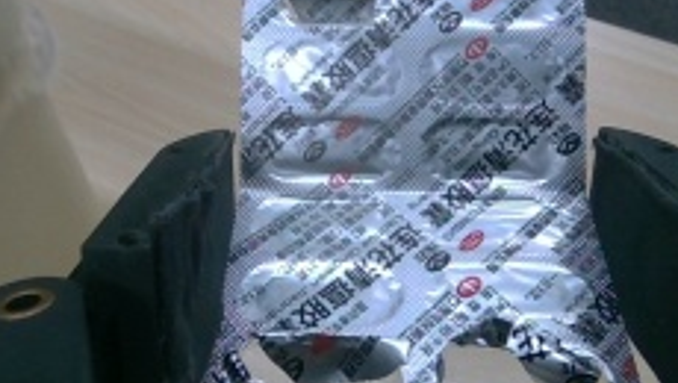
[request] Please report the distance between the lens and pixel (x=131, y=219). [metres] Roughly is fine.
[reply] roughly 0.07 metres
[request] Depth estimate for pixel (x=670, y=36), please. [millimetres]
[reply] roughly 1188 millimetres
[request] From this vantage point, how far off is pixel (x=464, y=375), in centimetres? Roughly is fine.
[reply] roughly 8 centimetres
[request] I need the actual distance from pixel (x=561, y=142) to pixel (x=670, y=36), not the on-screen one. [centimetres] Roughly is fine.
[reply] roughly 128 centimetres
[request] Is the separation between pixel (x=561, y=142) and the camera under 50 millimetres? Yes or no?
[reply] no
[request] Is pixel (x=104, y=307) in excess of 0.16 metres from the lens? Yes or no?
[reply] no
